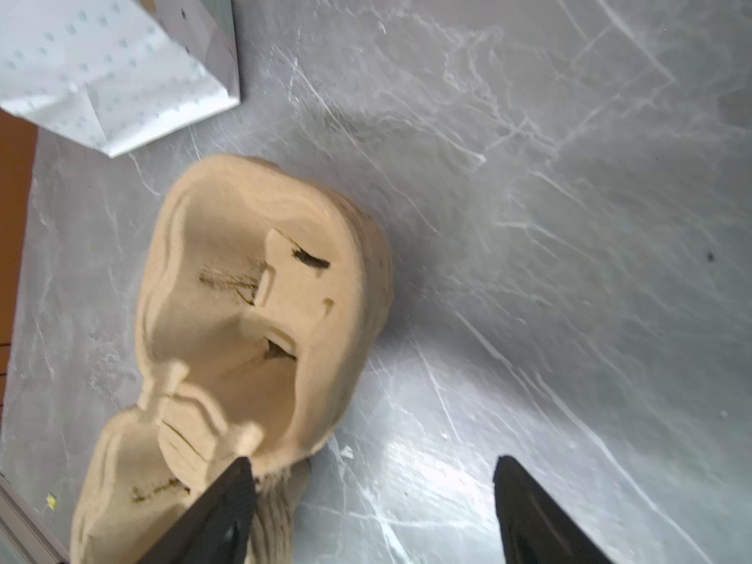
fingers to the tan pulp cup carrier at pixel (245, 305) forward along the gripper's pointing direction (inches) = 3.5
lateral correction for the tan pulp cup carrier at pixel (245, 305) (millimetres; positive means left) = 65
